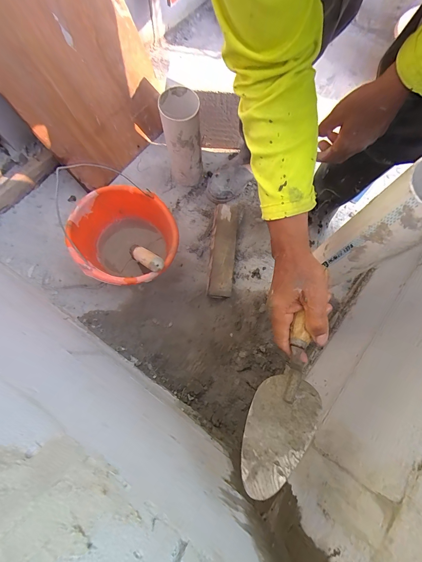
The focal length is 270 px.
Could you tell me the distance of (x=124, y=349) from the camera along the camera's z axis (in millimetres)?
692

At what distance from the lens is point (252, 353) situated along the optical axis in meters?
0.696

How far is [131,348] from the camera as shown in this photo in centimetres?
69.4

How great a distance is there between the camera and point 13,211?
782mm

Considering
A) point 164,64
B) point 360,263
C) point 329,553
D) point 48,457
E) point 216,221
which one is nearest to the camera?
point 48,457

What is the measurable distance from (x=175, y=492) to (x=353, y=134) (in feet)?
2.213

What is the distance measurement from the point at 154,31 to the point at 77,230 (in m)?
0.750

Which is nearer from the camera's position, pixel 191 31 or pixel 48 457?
pixel 48 457

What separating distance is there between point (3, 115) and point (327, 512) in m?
1.030

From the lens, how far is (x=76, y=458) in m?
0.218

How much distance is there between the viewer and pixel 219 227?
2.390 ft

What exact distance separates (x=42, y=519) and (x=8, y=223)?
0.855 meters

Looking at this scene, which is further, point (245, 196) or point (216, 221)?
point (245, 196)

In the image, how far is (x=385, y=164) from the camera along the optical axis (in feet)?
1.640

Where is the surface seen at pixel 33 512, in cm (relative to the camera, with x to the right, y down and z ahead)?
(-9.9, 12.9, 15.1)

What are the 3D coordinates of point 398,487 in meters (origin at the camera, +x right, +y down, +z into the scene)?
(0.173, 0.190, 0.249)

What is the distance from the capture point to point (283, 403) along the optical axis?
32.1 centimetres

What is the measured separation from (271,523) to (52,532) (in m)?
0.332

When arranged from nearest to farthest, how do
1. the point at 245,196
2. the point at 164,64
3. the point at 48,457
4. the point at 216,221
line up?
the point at 48,457 → the point at 216,221 → the point at 245,196 → the point at 164,64

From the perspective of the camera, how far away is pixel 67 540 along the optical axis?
150mm

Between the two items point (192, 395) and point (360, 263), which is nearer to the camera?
point (360, 263)

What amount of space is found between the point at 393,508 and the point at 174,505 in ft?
1.303

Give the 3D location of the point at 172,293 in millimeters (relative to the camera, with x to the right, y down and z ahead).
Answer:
(-102, 34, 728)
